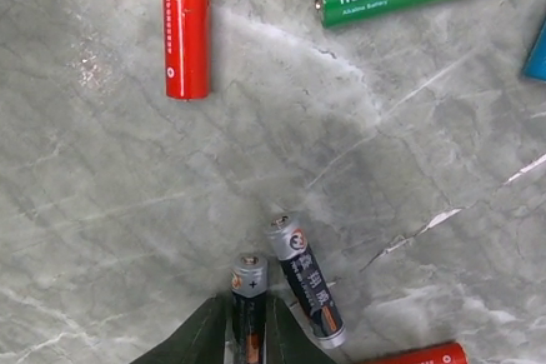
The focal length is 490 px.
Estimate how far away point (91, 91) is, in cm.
12.3
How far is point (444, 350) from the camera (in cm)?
15.3
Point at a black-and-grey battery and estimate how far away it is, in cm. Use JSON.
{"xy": [249, 324], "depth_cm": 14.7}
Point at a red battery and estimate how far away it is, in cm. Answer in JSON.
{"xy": [185, 18], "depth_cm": 10.8}
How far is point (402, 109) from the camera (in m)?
0.125
